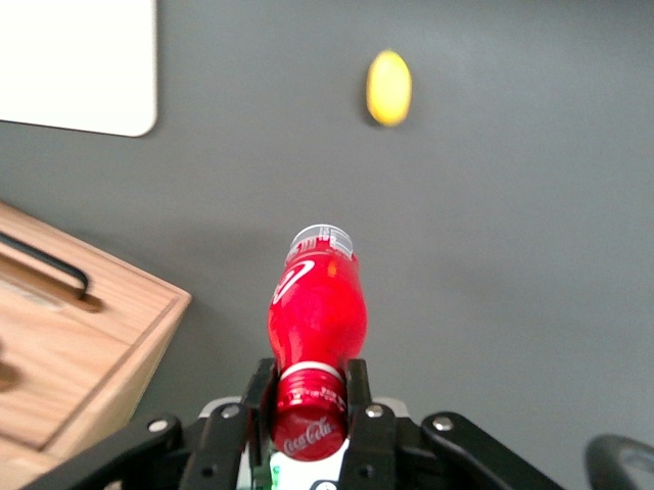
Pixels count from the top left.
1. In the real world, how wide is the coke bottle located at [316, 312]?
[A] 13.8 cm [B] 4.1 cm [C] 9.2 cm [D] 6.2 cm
[B]
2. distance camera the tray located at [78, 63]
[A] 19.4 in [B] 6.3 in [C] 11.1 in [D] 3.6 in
[A]
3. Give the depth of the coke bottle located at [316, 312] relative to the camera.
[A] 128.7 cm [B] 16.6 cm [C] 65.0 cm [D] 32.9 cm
[B]
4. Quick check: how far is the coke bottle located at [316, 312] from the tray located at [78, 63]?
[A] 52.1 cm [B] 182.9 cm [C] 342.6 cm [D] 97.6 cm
[A]
